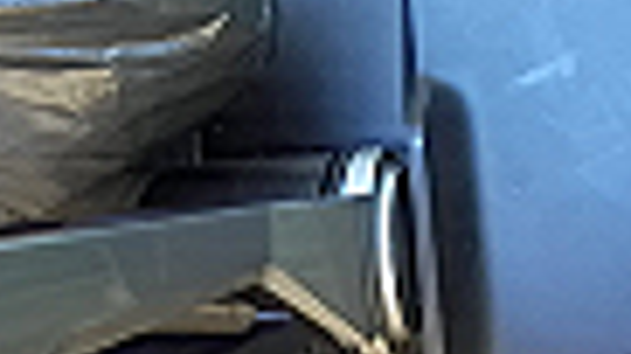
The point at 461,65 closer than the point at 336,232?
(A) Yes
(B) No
(B)
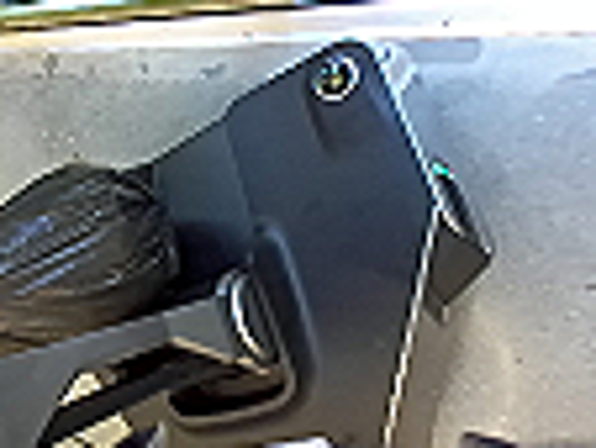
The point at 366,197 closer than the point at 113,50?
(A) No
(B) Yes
(B)
